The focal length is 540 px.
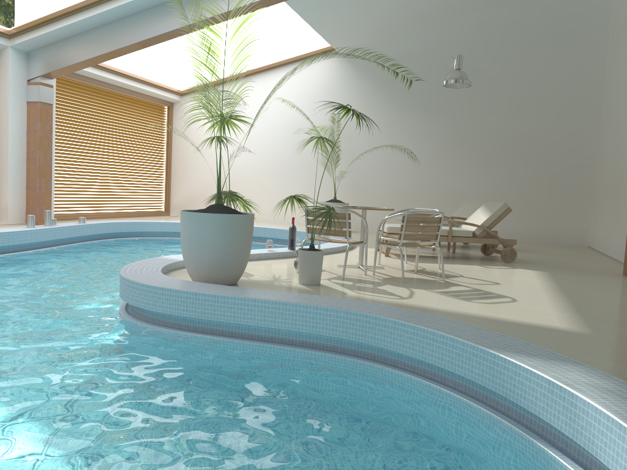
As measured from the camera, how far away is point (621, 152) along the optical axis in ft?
30.1

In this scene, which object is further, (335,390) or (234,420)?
(335,390)

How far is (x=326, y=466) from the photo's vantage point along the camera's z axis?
226 cm

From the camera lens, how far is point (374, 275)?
19.3 ft

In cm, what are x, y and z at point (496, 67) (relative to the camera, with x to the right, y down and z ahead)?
(399, -365, 1182)

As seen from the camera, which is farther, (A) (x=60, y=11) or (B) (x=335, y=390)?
(A) (x=60, y=11)

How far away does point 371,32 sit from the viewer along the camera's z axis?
11793 mm

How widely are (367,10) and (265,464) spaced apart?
32.4 feet

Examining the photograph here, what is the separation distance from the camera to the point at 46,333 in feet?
13.0

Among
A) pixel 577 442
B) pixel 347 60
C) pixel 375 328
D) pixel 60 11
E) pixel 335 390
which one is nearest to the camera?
pixel 577 442

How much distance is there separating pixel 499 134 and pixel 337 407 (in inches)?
406

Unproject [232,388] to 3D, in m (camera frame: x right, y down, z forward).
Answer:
(-0.46, 0.87, 3.07)

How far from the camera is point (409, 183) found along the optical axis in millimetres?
12561

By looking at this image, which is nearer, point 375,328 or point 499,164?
point 375,328

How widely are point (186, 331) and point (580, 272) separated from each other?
5397 mm

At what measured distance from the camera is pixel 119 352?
3.60 m

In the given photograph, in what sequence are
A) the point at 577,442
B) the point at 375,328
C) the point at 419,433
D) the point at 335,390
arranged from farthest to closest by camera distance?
the point at 375,328
the point at 335,390
the point at 419,433
the point at 577,442

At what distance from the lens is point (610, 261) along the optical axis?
28.9ft

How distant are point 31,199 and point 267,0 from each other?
18.0ft

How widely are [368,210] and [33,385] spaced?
10.4 metres

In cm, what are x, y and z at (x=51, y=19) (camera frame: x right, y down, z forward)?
(-426, -351, 883)

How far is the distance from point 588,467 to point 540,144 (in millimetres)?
10406

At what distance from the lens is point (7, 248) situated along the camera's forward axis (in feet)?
25.8
